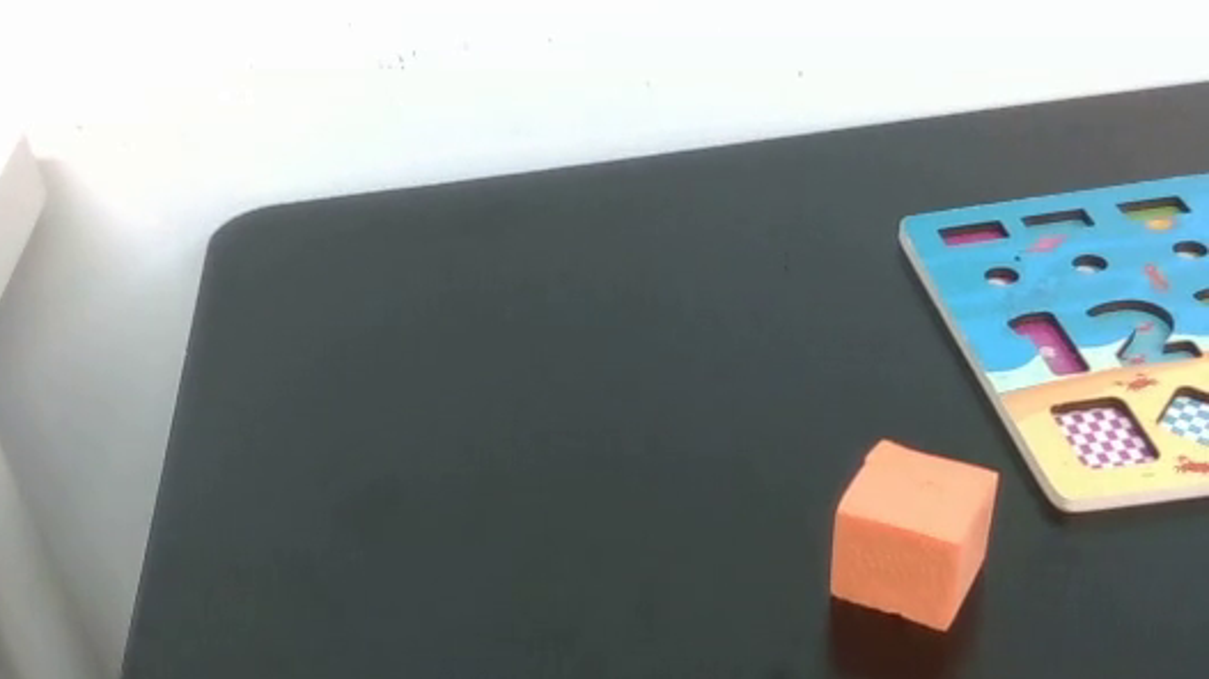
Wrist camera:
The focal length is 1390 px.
Operator: Check whether the orange cube at (911,535) measures more than 4 inches from side to side.
Robot: No
